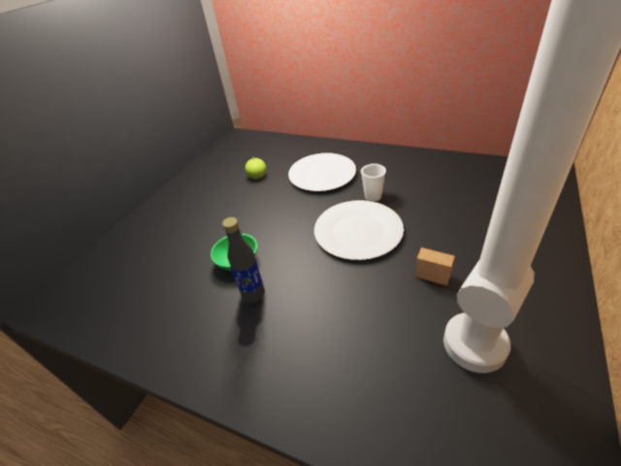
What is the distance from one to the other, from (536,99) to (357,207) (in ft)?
2.33

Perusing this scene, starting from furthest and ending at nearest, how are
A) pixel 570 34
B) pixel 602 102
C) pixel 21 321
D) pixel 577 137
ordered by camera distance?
1. pixel 602 102
2. pixel 21 321
3. pixel 577 137
4. pixel 570 34

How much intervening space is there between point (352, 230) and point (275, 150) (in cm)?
57.3

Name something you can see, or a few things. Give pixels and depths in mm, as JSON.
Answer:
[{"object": "plate", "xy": [358, 229], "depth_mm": 1030}, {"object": "box", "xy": [434, 266], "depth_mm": 836}, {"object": "cup", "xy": [373, 183], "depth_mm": 1070}, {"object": "bottle", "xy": [243, 263], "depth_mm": 791}]

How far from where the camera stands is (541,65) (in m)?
0.37

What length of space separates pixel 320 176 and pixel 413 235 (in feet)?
1.35

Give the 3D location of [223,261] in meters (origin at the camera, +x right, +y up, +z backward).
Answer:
(-0.235, -0.078, -0.985)

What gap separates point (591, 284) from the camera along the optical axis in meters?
0.82

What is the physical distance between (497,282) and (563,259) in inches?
17.69

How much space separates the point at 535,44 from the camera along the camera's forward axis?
1.08 metres

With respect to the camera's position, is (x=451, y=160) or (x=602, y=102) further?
(x=451, y=160)

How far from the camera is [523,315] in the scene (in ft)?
2.55

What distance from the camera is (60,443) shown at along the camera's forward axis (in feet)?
4.44

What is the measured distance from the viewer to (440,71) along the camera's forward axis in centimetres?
123.5

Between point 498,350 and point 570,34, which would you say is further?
point 498,350

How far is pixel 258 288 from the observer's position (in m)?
0.86

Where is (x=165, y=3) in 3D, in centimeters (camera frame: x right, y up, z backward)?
(-47.1, 74.6, -118.1)

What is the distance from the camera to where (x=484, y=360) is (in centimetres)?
67.6
